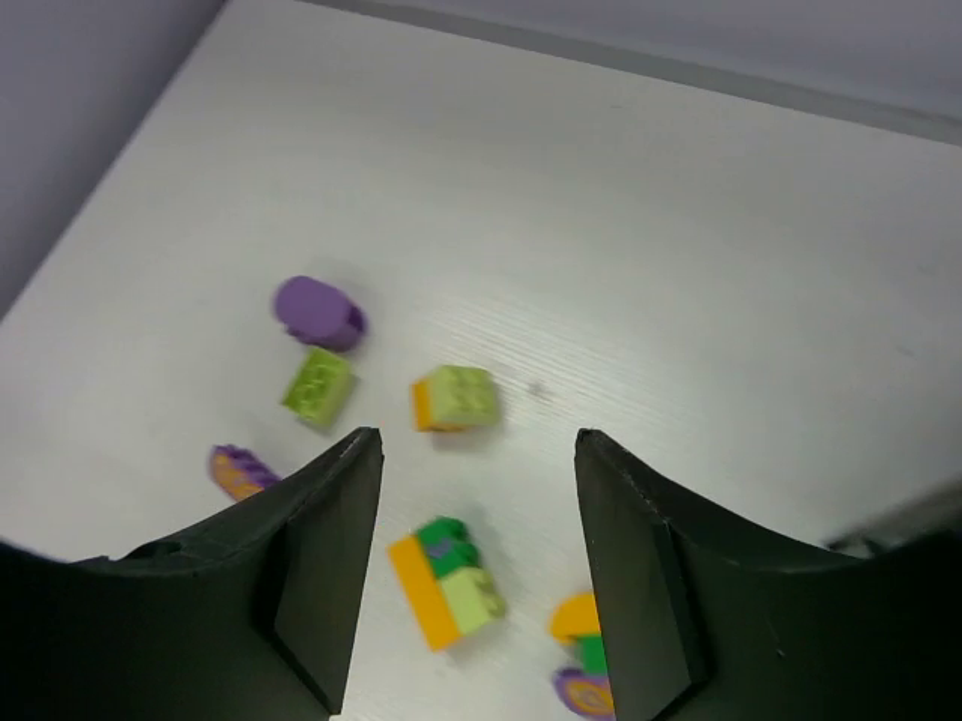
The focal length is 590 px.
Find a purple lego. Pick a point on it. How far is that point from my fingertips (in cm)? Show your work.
Where the fingertips would meet: at (476, 441), depth ≈ 14.9 cm
Purple lego: at (316, 311), depth ≈ 40.7 cm
Forward = object depth - fingertip depth = 40.7 - 14.9 = 25.8 cm
Right of the fingertips ≈ -10.9 cm
Down from the fingertips ≈ -5.3 cm
Straight-line distance = √(forward² + right² + down²) = √(25.8² + (-10.9)² + (-5.3)²) = 28.5 cm
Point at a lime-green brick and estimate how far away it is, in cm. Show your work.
Location: (322, 383)
Opposite edges: (303, 417), (338, 356)
Size in the image = √((338 - 303)² + (417 - 356)²) = 70 px
Actual size ≈ 4.7 cm
Distance = focal length × actual size / size in the image = 590 × 4.7 / 70 = 39.6 cm
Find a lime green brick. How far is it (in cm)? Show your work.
Location: (462, 397)
Opposite edges: (462, 367), (462, 425)
Size in the image = 425 - 367 = 58 px
Actual size ≈ 3.7 cm
Distance = focal length × actual size / size in the image = 590 × 3.7 / 58 = 37.6 cm
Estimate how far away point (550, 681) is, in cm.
32.7
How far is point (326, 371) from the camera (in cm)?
40.3
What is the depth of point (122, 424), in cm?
45.5
